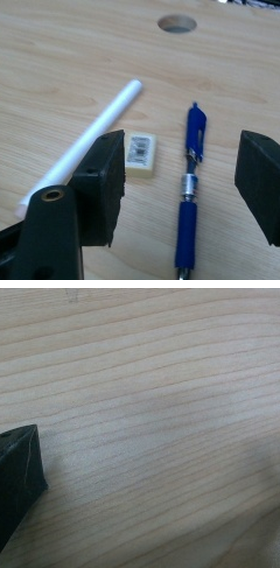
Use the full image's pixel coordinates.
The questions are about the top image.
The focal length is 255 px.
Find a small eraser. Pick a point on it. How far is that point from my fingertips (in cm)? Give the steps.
Where the fingertips would meet: pixel (176, 154), depth ~ 11.2 cm
Small eraser: pixel (140, 153), depth ~ 18.1 cm
Ahead = object depth - fingertip depth = 18.1 - 11.2 = 6.9 cm
Right of the fingertips ~ -2.0 cm
Down from the fingertips ~ 0.3 cm
Straight-line distance = sqrt(ahead**2 + right**2 + down**2) = sqrt(6.9**2 + (-2.0)**2 + 0.3**2) = 7.2 cm
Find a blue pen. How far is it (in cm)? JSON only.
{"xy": [189, 186], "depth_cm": 16.8}
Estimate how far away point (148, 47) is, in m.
0.29
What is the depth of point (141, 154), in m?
0.18
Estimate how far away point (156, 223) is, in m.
0.16
